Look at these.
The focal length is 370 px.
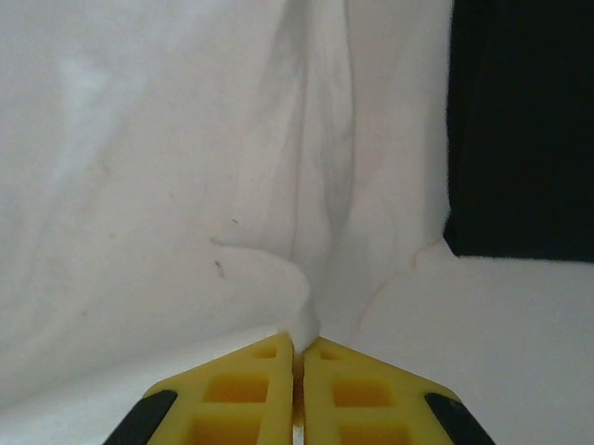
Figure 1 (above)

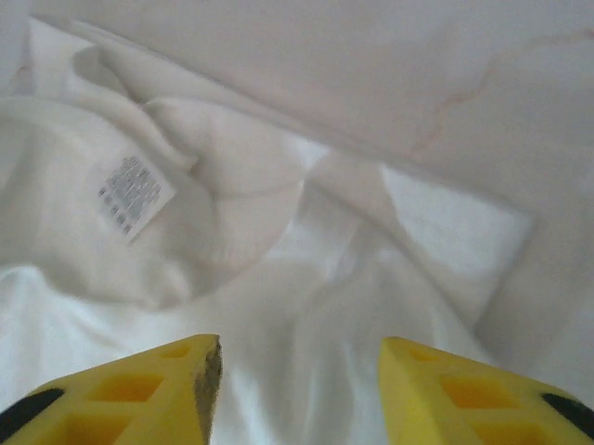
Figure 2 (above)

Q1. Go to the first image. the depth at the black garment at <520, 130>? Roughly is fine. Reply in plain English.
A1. From the look of it, the black garment at <520, 130> is 6 inches from the camera.

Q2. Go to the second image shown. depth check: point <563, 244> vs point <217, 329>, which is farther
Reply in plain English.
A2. Of the two, point <563, 244> and point <217, 329>, the farther is point <217, 329>.

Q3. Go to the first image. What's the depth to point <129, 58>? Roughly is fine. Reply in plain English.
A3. The camera is separated from point <129, 58> by 8 inches.

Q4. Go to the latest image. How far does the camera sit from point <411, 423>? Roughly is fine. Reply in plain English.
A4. Point <411, 423> is at a depth of 3 inches.

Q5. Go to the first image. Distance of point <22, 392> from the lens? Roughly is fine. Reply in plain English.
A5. The distance from the camera to point <22, 392> is 8 inches.

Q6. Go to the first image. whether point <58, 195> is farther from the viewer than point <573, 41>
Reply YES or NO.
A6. YES

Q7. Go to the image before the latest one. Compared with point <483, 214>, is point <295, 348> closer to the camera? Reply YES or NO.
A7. YES

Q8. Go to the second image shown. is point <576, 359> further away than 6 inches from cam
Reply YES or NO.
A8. NO

